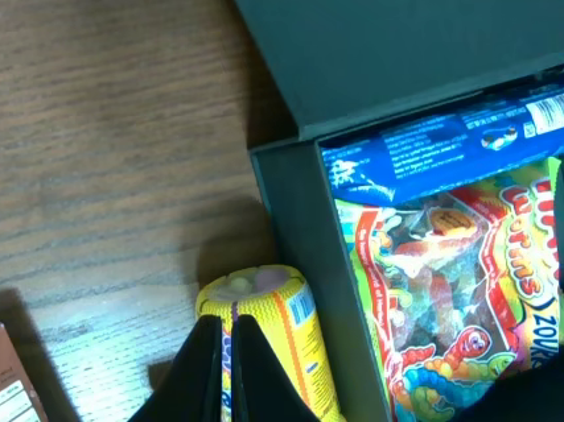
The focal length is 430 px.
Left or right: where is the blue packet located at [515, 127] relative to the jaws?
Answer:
right
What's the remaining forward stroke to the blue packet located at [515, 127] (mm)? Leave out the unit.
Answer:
134
